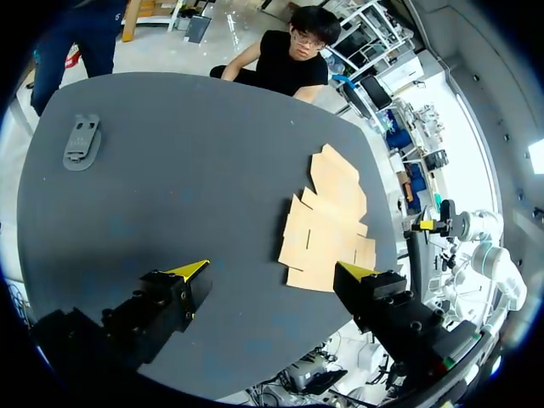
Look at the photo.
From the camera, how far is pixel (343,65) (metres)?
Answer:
~2.37 m
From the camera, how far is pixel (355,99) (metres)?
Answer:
~1.21 m
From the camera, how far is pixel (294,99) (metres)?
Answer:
~0.50 m
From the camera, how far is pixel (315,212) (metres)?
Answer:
~0.41 m
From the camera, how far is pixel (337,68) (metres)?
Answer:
~2.41 m
